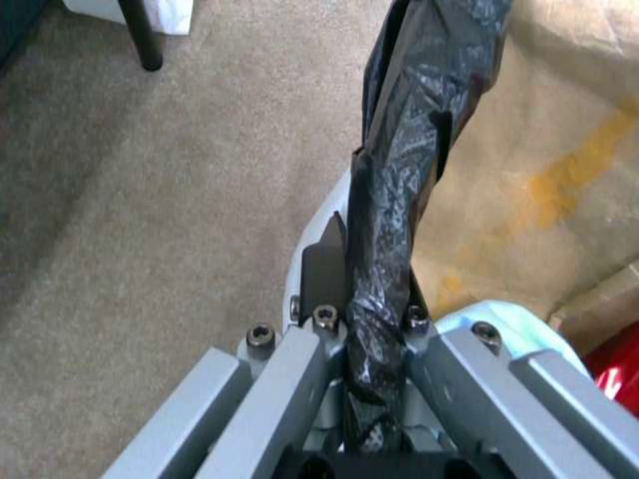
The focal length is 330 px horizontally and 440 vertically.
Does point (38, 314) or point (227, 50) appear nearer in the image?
point (38, 314)

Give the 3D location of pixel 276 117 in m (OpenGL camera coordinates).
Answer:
(-0.058, 0.126, -0.451)

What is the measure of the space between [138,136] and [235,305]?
199 millimetres

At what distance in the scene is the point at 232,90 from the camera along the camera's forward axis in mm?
440

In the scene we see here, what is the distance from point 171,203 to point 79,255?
109 mm

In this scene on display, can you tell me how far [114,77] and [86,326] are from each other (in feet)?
0.75

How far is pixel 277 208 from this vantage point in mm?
439

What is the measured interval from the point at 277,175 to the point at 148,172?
161 millimetres

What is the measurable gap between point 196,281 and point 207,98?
0.597ft

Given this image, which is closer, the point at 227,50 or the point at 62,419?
the point at 62,419

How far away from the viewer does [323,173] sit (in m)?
0.46

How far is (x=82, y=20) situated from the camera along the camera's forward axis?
400 millimetres

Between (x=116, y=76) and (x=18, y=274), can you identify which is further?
(x=116, y=76)

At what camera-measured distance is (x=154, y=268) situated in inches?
15.44

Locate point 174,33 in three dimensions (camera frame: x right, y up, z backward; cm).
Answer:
(-18.7, 20.0, -42.1)

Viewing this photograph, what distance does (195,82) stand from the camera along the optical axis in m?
0.43

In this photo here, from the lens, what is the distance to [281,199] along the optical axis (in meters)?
0.44

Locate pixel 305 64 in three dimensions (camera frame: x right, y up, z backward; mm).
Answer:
(-19, 189, -471)

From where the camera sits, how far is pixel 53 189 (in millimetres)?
373

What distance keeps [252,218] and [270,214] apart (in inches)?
0.95

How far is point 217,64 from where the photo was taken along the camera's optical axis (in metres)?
0.44
